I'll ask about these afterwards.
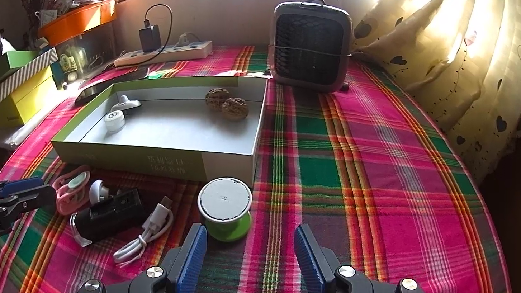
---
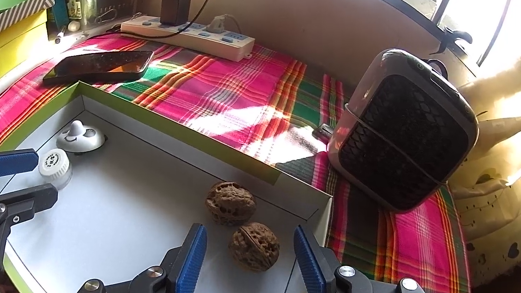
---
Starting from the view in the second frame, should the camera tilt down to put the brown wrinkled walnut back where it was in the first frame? yes
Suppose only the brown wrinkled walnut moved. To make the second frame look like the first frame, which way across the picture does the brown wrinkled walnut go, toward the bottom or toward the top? toward the top
